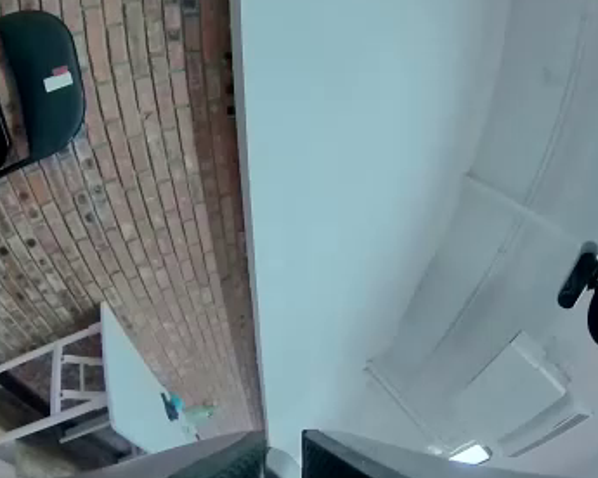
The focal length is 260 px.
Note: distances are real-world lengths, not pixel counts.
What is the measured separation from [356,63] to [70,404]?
5.148ft

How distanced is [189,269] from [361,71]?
1059mm

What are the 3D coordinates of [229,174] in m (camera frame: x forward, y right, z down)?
(1.023, -0.266, -0.260)

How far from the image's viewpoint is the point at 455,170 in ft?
5.470

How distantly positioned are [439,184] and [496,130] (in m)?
0.554

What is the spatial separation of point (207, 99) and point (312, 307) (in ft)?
3.882

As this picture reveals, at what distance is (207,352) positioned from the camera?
1398 millimetres

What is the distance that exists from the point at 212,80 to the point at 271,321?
1.132 m

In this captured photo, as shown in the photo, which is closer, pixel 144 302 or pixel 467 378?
pixel 144 302

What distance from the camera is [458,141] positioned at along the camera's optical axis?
1.524 metres

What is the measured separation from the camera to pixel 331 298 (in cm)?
160.1

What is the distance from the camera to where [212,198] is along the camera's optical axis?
3.358ft

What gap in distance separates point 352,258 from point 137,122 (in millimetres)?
1214

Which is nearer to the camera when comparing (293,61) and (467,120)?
(293,61)

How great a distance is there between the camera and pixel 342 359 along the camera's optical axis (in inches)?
87.97

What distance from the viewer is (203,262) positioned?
3.697 feet

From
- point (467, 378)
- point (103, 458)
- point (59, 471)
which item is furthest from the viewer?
point (467, 378)

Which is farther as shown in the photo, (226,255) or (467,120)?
(467,120)

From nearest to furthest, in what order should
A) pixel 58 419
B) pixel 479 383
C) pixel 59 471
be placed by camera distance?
1. pixel 58 419
2. pixel 59 471
3. pixel 479 383

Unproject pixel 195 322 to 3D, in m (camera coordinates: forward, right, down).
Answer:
(1.246, -0.542, 0.422)

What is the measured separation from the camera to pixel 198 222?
1.034 metres

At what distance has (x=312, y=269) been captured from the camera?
1353 millimetres

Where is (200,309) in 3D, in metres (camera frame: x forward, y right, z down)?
(1.231, -0.500, 0.341)
